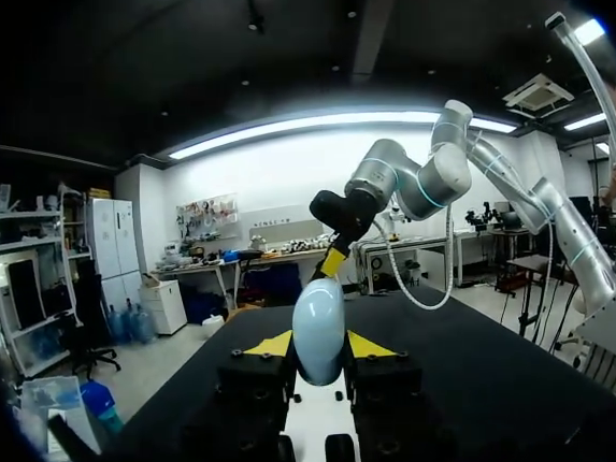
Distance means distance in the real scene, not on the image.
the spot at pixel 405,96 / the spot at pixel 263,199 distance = 2.59 metres
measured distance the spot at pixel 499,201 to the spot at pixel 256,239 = 4.01 metres
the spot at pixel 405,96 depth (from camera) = 2.64 metres
